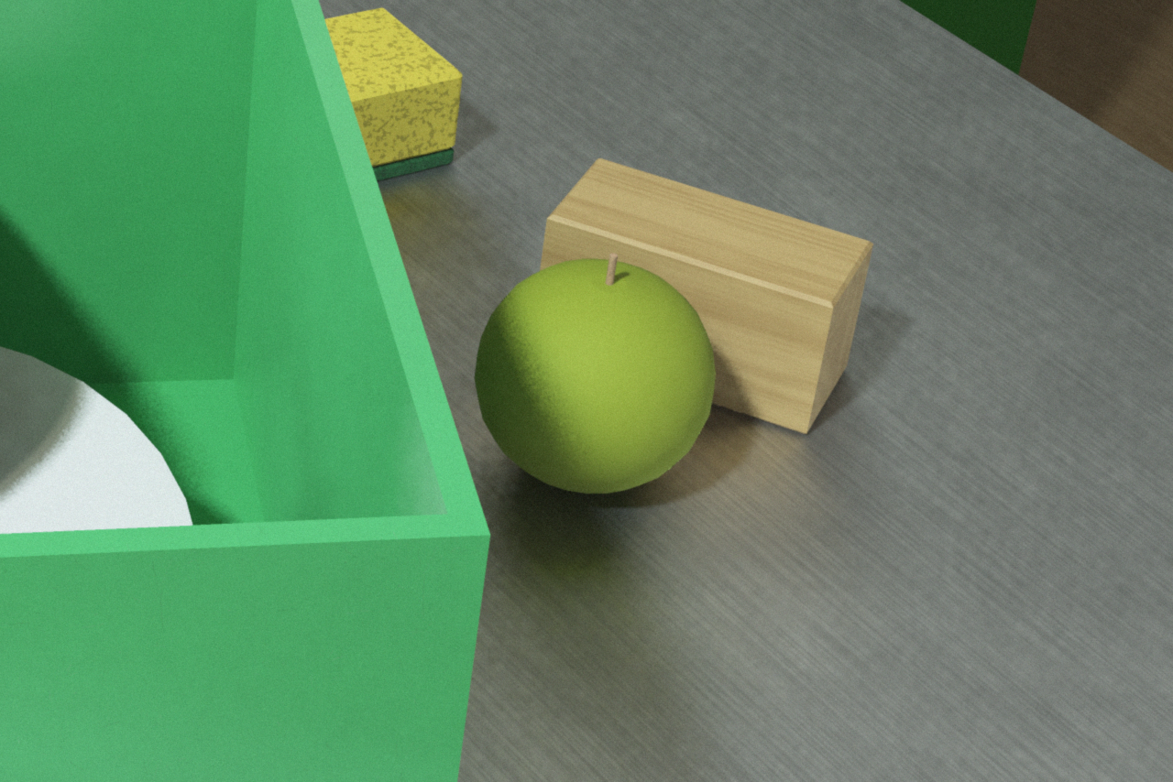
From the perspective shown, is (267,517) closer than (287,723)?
No

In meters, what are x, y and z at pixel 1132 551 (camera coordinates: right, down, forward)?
(0.174, 0.051, 0.869)

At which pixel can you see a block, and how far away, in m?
[733, 279], 0.878 m

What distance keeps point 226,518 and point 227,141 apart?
115mm

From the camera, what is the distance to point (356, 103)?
38.19 inches

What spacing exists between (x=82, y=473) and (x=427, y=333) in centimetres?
20.7

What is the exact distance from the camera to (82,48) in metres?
0.80

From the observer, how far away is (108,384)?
0.87 metres

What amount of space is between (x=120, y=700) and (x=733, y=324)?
1.202 feet

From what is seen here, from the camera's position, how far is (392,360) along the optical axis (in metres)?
0.61

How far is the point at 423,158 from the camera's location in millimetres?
1005

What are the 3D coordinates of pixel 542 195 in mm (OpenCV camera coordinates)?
(-16, -72, 1004)

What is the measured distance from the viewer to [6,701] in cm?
55.4

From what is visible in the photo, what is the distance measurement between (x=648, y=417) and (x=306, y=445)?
0.410 ft

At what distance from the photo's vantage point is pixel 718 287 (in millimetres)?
881

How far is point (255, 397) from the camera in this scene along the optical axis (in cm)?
83.1

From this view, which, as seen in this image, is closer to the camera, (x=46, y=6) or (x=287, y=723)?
(x=287, y=723)

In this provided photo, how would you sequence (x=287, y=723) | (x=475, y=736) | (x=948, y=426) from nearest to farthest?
(x=287, y=723)
(x=475, y=736)
(x=948, y=426)
